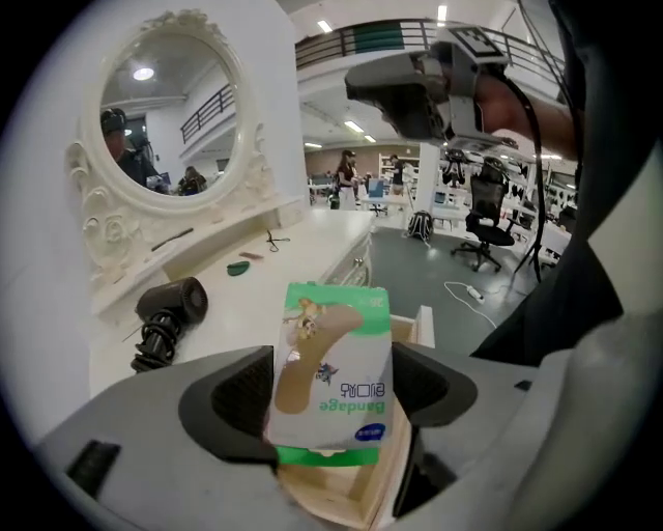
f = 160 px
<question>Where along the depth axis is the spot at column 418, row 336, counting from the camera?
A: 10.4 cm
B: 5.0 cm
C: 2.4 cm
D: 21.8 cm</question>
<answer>D</answer>
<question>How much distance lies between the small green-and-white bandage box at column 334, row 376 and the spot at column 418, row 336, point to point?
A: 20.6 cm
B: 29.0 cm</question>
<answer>A</answer>
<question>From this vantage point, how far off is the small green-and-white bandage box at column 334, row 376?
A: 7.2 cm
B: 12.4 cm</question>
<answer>A</answer>
